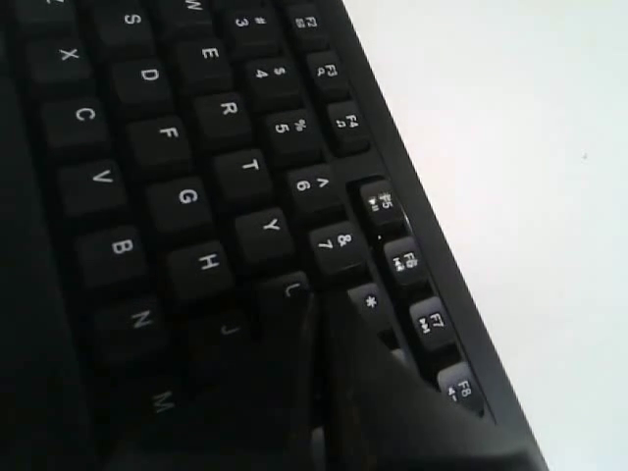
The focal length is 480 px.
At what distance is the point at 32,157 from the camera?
0.405 feet

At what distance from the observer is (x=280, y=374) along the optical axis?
0.08 m

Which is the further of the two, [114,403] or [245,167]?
[245,167]

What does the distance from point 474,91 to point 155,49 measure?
0.437 feet

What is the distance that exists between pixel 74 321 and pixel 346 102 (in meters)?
0.10

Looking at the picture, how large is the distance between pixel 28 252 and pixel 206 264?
0.04 metres

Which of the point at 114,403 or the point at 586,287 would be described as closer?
the point at 114,403

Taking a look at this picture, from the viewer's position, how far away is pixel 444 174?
7.46 inches

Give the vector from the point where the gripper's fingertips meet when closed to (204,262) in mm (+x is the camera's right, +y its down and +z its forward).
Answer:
(-30, -21, 6)

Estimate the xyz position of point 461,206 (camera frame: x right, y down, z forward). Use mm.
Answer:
(57, -3, 187)

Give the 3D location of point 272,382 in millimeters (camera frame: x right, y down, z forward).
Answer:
(-6, 25, 73)

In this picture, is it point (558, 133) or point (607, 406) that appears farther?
point (558, 133)

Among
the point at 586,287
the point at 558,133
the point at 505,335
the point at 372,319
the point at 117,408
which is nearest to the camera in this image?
the point at 117,408

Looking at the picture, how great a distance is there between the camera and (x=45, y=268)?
11.5 cm

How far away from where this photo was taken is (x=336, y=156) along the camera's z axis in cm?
15.3

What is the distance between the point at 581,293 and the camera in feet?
0.63

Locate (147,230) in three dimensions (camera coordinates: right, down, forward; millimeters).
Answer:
(-43, 4, 126)

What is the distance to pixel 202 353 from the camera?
0.12 metres

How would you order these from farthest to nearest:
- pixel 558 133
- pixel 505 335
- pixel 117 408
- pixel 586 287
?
pixel 558 133, pixel 586 287, pixel 505 335, pixel 117 408

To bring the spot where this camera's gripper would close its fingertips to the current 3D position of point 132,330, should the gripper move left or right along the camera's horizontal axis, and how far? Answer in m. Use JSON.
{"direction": "left", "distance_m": 0.044}

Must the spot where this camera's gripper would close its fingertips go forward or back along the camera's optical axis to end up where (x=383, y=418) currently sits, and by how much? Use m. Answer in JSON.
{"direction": "back", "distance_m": 0.058}

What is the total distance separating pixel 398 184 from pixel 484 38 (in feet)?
0.36

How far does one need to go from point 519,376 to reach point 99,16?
7.02 inches

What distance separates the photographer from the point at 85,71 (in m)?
0.13

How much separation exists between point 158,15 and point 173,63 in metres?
0.02

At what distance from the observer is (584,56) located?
24.4cm

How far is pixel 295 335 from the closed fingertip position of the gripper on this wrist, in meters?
0.03
